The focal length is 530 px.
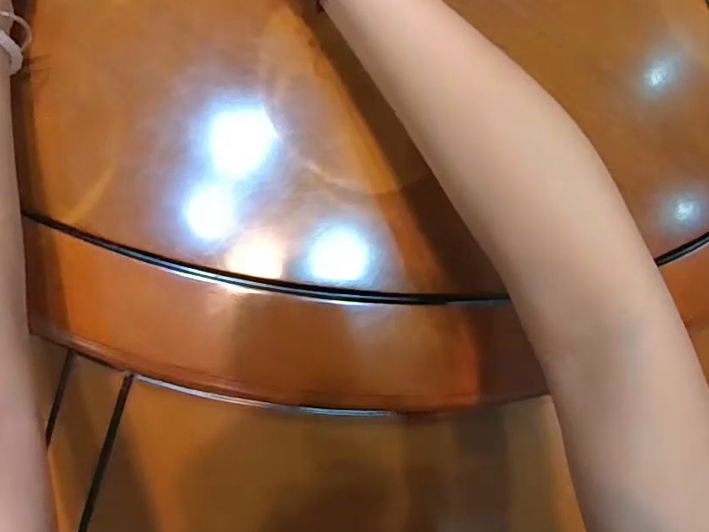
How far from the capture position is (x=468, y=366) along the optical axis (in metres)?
0.295

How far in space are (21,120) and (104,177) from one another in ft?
0.224

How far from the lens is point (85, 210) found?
0.265 m

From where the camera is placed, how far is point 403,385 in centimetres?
28.9

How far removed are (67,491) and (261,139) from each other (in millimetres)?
284

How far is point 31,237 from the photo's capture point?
0.852ft

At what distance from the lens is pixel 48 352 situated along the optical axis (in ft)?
1.043

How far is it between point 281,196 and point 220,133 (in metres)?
0.049

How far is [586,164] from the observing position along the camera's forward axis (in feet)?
0.595

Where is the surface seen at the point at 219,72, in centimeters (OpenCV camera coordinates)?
(-7.5, -11.0, 28.0)

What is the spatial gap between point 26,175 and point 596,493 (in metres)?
0.323

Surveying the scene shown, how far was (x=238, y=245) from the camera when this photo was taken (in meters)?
0.276

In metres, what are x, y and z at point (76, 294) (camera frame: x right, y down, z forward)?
(-0.150, 0.019, 0.262)

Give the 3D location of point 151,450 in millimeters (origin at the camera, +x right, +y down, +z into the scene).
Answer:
(-131, 130, 330)

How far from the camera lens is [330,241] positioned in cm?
28.6

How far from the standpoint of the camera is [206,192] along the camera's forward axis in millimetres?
275

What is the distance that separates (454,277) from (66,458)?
28.7 centimetres
